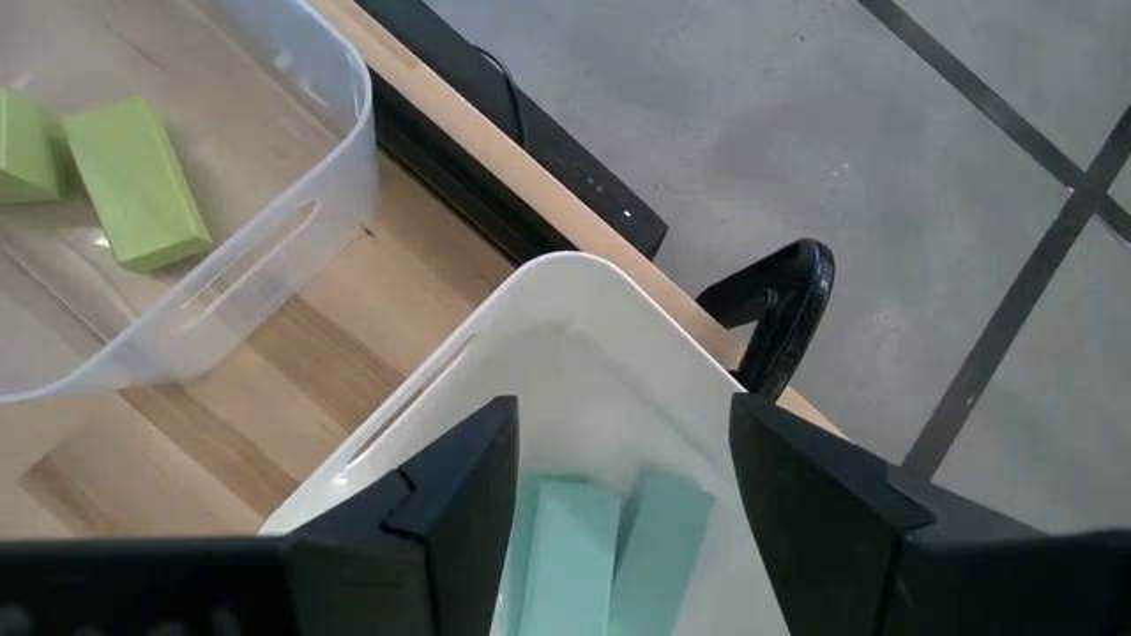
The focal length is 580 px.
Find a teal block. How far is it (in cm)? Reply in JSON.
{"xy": [665, 529], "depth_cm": 23.3}
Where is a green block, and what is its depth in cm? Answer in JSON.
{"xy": [128, 165], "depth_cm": 21.8}
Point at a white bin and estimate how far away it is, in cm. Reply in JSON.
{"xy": [568, 343], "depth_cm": 24.7}
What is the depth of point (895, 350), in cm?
123.3
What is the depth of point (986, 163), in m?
1.39
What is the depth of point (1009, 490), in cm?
121.3
